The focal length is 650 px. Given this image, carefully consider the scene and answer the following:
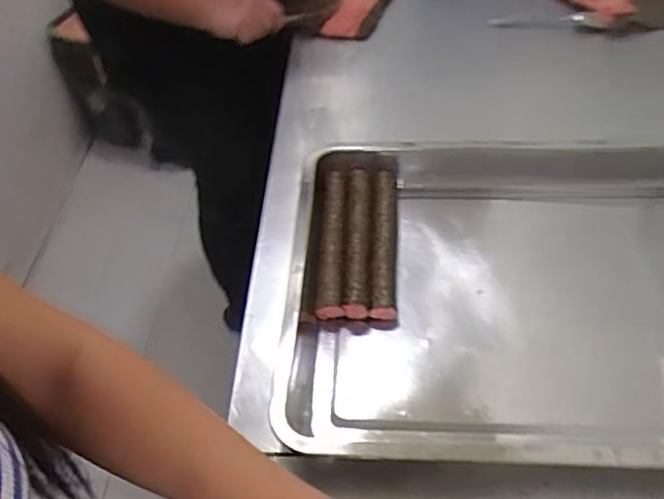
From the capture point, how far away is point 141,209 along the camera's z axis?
208.6cm

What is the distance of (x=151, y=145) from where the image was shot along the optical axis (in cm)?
201.6

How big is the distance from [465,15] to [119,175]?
1379mm

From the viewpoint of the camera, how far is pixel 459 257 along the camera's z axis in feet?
2.286

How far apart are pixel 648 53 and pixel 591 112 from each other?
12.0cm

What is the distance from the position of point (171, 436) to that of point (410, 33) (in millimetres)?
899

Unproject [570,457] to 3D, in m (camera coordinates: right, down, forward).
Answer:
(0.186, 0.162, 0.506)

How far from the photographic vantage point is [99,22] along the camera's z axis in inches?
40.29

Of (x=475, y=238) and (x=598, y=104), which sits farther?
(x=598, y=104)

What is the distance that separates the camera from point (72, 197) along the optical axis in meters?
2.129

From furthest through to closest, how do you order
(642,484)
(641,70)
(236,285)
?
1. (236,285)
2. (641,70)
3. (642,484)

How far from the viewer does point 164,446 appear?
0.408 meters

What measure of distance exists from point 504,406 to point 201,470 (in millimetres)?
296

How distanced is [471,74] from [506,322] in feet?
1.875

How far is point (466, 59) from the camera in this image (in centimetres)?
106.4

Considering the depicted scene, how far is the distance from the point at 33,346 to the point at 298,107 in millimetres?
624

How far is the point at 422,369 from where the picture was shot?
61.9 centimetres

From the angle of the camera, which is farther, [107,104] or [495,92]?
[107,104]

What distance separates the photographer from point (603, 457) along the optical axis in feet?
1.641

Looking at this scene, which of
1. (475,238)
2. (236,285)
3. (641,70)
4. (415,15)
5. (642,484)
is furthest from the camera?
(236,285)

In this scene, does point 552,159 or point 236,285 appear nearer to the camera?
point 552,159

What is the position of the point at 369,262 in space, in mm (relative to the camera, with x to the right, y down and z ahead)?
(39, 14, 670)

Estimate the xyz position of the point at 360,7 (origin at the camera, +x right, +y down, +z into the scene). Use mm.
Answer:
(47, -393, 1051)
